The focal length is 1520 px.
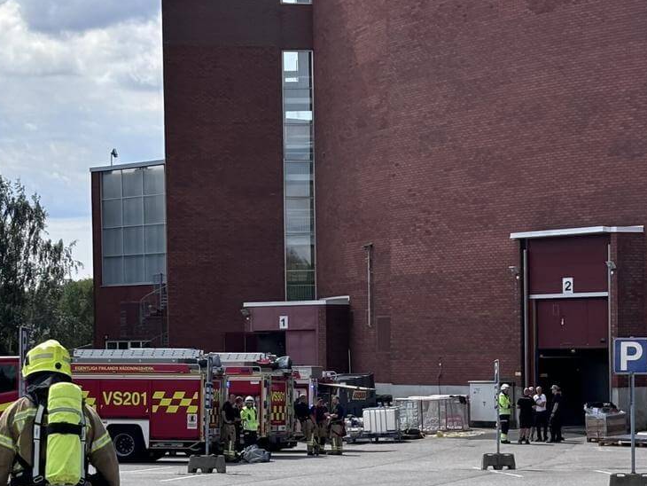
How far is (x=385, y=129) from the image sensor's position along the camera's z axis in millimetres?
59914

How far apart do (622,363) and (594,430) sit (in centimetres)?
1923

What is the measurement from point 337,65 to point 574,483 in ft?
128

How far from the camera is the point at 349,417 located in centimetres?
5200

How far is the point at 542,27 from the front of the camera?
5232 cm

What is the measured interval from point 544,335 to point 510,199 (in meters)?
4.95

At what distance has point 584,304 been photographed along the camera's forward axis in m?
50.7

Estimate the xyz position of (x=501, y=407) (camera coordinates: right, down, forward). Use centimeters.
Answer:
(533, 493, 4515)

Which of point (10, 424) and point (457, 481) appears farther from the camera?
point (457, 481)

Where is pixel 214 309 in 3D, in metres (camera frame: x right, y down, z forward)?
(-5.11, 3.12, 71.78)

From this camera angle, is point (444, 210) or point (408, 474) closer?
point (408, 474)

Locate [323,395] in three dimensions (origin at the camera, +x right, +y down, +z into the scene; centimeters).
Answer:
(1, 539, 5333)

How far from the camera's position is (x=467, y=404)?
54.1 metres

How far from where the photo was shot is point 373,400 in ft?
185

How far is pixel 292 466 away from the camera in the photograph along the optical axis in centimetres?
3580

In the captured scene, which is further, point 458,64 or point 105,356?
point 458,64

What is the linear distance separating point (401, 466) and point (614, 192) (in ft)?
61.4

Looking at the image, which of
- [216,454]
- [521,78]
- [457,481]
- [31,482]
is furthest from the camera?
[521,78]

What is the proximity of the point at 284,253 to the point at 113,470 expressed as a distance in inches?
2458

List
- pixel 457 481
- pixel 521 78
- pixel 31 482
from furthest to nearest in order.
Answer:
1. pixel 521 78
2. pixel 457 481
3. pixel 31 482

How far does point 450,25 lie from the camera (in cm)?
5559

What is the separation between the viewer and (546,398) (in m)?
49.4

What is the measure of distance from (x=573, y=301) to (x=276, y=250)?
23201mm
